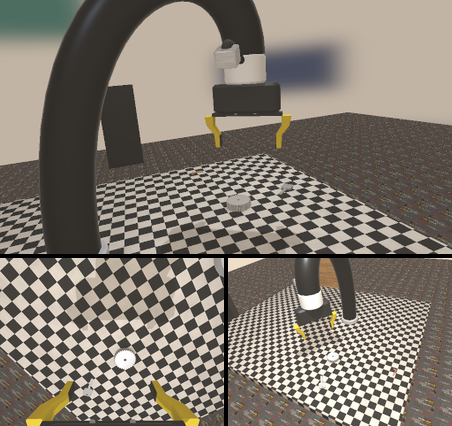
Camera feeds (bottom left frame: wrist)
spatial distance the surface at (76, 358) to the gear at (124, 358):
11 centimeters
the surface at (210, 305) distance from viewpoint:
27 centimeters
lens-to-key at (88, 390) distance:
33 centimeters
